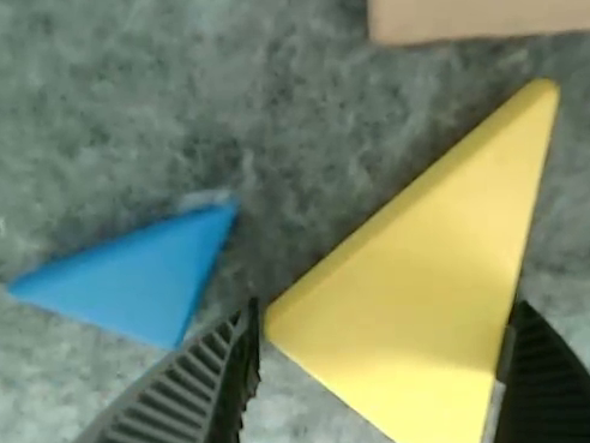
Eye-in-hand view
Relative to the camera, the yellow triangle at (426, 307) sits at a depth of 11.1 centimetres.
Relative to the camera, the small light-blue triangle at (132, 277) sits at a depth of 10.9 centimetres.
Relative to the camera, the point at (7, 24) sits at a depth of 9.8 centimetres.
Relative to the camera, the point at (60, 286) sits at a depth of 11.0 centimetres.
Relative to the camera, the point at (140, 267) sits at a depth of 10.8 centimetres.
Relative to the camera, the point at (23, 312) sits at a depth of 12.2 centimetres.
